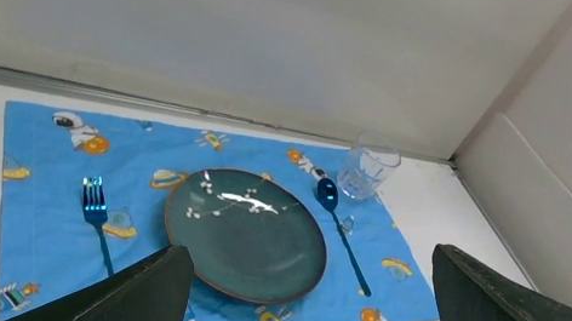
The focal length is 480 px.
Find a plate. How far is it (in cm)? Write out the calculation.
Pixel: (255, 244)
Endpoints: (175, 189), (316, 283)
Size in pixels = sqrt((316 - 175)**2 + (283 - 189)**2) = 169 px
True size ~ 21.0 cm
Depth = focal length * true size / size in pixels = 480 * 21.0 / 169 = 59.6 cm
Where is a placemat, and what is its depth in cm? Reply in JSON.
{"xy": [55, 147], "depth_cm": 56.6}
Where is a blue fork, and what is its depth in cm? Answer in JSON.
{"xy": [96, 212], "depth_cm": 52.6}
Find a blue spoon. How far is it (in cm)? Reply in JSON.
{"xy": [327, 195], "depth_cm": 73.8}
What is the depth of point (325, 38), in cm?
75.9
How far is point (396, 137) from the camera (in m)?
0.998
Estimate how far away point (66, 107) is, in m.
0.621
